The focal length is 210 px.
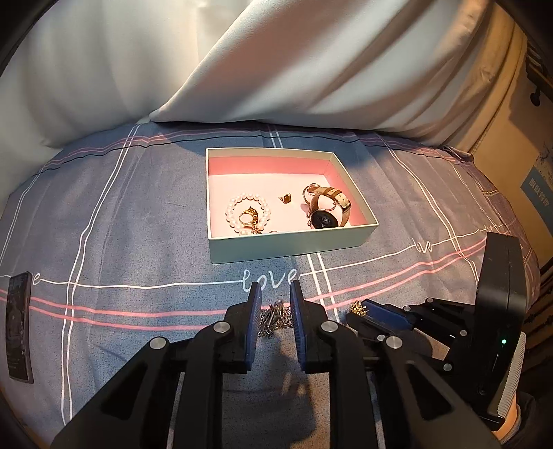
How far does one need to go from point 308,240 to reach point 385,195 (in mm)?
216

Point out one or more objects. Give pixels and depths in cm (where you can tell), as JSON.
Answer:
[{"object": "pearl bracelet", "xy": [247, 210]}, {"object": "watch", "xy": [325, 220], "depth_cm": 27.9}, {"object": "small stud", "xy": [286, 198], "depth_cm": 29.5}, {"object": "sheet", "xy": [275, 355], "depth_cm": 17.3}, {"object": "dark flat phone", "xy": [19, 325]}, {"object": "teal box", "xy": [286, 247], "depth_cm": 22.9}]

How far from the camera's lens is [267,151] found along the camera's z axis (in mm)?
291

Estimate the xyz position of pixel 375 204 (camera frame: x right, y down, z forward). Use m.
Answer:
(0.169, -0.047, 0.329)

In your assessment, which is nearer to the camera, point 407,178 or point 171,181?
point 171,181

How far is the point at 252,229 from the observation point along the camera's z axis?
25.6 cm

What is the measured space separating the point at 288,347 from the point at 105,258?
9.25 inches

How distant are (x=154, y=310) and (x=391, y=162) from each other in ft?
1.723

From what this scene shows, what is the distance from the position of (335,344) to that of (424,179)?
51.8 centimetres

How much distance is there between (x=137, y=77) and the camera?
0.249 m

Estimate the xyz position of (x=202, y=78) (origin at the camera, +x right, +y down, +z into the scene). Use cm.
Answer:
(-10.0, -20.8, 21.9)

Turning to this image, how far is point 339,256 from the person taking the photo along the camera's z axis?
0.854 feet

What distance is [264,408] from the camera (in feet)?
0.447

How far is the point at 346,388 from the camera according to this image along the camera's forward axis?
0.153ft

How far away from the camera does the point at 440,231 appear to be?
31.7 cm

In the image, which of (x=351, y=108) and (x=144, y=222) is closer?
(x=144, y=222)

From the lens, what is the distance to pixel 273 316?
199mm

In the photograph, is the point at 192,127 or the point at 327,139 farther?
the point at 327,139
